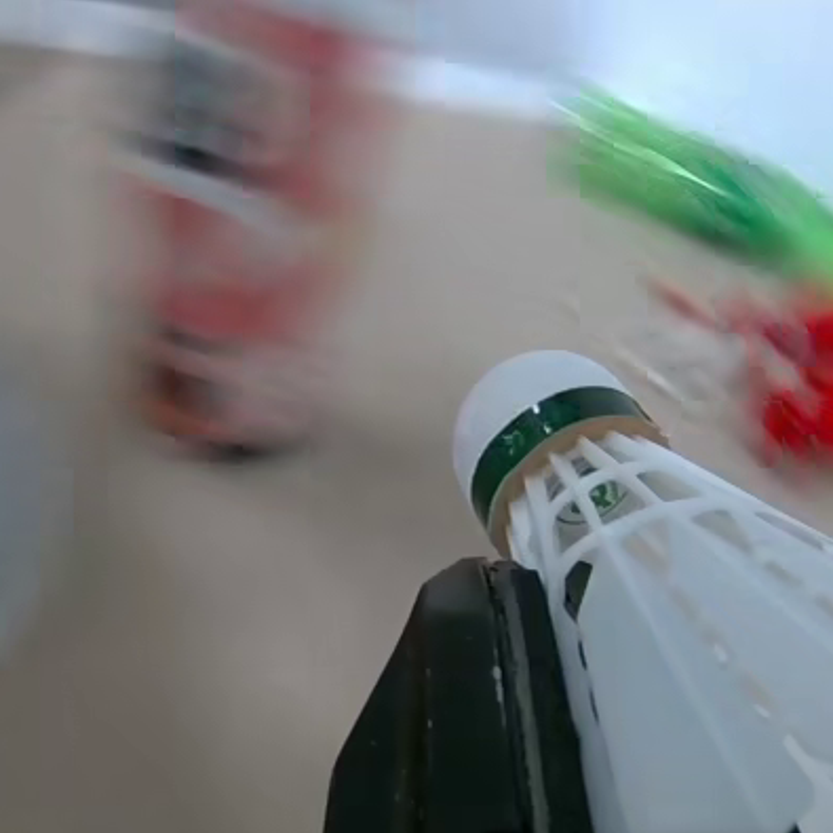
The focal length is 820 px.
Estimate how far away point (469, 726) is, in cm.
6.1
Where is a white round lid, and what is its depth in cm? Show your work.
Pixel: (532, 376)
Endpoints: (454, 451), (589, 360)
Apparent size = sqrt((589 - 454)^2 + (451 - 360)^2) = 163 px
Real size: about 2.1 cm
Depth = focal length * real size / apparent size = 820 * 2.1 / 163 = 10.6 cm
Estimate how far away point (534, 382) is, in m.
0.10
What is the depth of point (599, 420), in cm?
9.6
